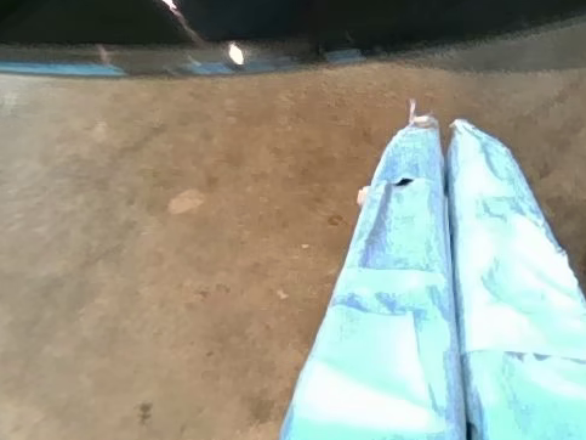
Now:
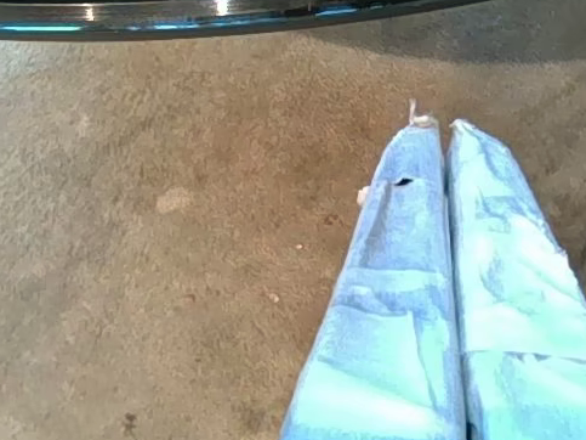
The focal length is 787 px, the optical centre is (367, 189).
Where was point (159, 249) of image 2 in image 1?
[172, 249]
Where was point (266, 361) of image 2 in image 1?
[273, 355]
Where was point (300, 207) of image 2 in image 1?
[305, 208]
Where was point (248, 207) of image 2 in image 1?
[256, 208]
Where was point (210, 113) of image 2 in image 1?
[221, 119]
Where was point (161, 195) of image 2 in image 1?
[174, 197]
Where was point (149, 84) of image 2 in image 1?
[163, 92]
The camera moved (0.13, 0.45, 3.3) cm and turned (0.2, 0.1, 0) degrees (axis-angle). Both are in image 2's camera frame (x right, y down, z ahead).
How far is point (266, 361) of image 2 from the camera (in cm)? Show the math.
Match in image 1: (273, 355)
Lens distortion: small
Corrected for the turn = (273, 355) rotated by (-0.2, -0.1, 0) degrees = (272, 358)
Parallax in x = 272 - 266 = 6 px, too small to triangulate
Estimated depth ≈ 60.5 cm
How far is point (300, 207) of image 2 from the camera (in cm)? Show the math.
Match in image 1: (305, 208)
Lens distortion: small
Corrected for the turn = (305, 208) rotated by (-0.2, -0.1, 0) degrees = (304, 211)
Parallax in x = 304 - 300 = 4 px, too small to triangulate
Estimated depth ≈ 61.2 cm
